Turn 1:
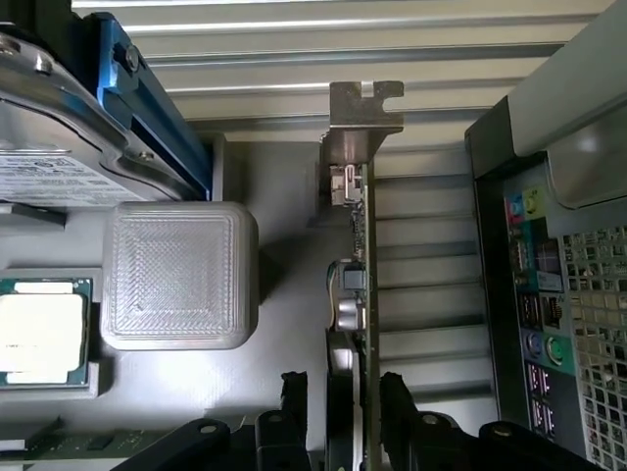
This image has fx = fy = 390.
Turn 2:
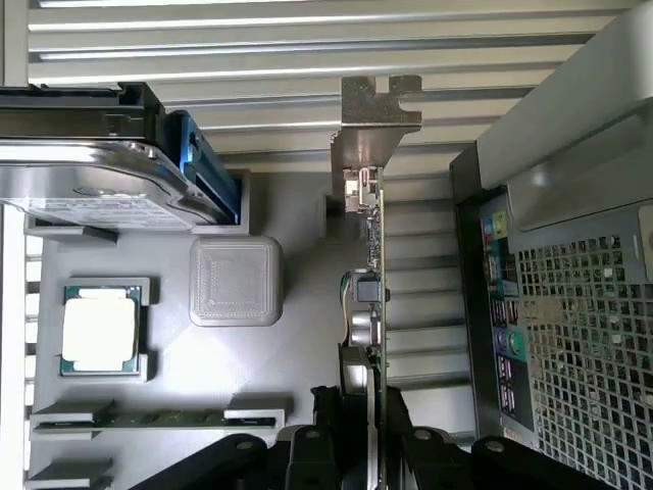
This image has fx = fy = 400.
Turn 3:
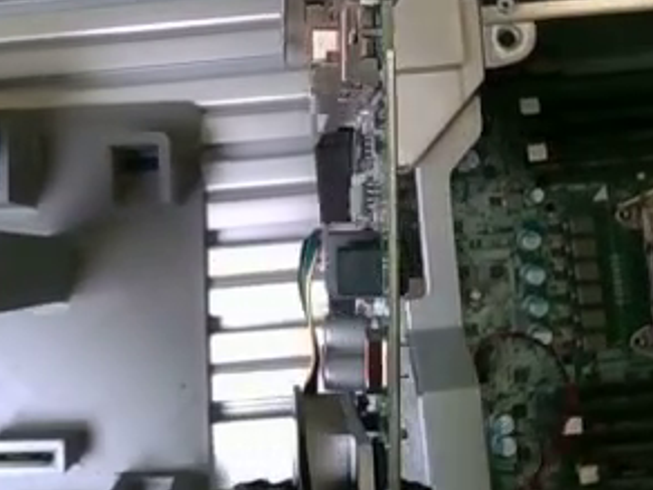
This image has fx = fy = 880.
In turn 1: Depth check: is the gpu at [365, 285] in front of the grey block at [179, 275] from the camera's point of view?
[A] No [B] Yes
A
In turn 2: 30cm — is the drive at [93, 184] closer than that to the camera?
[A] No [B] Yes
B
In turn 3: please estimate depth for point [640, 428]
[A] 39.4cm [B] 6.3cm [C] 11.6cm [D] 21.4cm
A
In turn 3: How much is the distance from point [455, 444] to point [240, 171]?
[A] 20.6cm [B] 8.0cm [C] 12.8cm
A
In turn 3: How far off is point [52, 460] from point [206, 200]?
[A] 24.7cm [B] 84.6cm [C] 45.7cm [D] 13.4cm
D
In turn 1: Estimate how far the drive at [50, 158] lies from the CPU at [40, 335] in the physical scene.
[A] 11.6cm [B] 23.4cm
A
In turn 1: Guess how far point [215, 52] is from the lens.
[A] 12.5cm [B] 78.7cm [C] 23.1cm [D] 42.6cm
C
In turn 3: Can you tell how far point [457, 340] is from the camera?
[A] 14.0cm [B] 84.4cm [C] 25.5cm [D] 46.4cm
C
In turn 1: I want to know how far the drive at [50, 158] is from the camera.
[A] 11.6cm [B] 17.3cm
A
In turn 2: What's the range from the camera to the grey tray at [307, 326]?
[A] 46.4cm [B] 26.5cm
B
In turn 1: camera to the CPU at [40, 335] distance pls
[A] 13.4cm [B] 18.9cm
B
